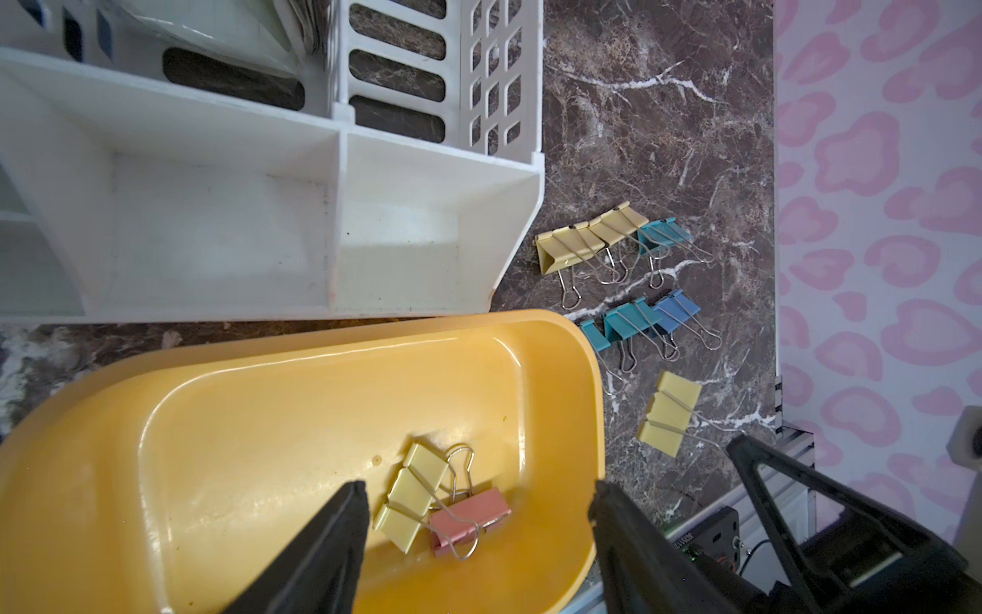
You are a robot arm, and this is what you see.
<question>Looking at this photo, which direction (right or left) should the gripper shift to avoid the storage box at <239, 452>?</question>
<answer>Right.</answer>
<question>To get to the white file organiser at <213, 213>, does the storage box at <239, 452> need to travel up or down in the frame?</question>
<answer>Up.</answer>
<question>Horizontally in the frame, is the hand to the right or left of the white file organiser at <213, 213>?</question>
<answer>Right.</answer>
